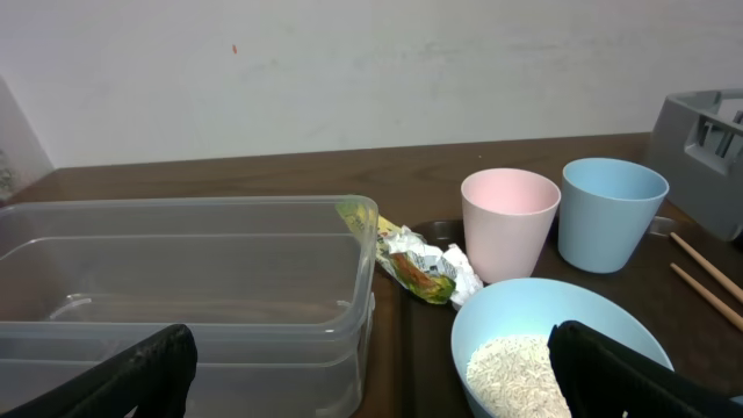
Determine the left-right offset of the rice located at (512, 381) from the fingertips. Use a full sentence.
=> The side-to-side move that centers the gripper on the rice located at (512, 381) is 8.9 cm right.
Which way, and how far, should the hand shift sideways to be centered on the bowl located at (523, 305)? Use a full sentence.
=> To line the gripper up with the bowl located at (523, 305), it needs to move 10.6 cm right.
Determine the vertical component, in the gripper camera image, of the rice located at (512, 381)'s offset from the gripper's pointing line. Use a full sentence.
=> In the gripper's frame, the rice located at (512, 381) sits relative to its pointing line, up or down, at 13.0 cm down.
